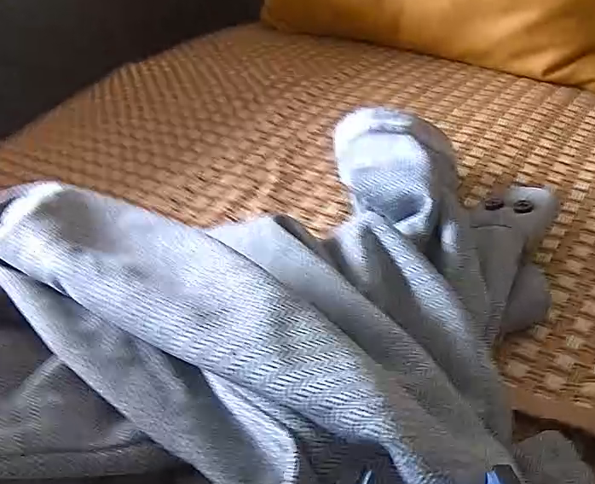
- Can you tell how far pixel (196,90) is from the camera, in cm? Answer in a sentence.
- Pixel (196,90) appears at a camera distance of 60.6 centimetres.
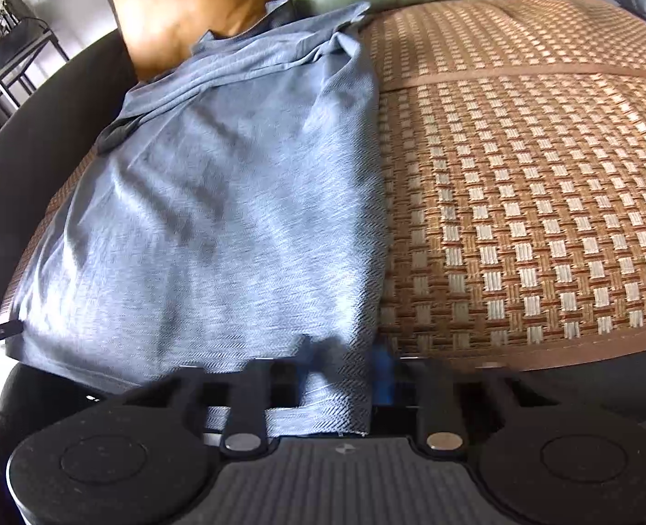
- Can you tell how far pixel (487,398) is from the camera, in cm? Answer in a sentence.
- Pixel (487,398) appears at a camera distance of 7.0 centimetres.
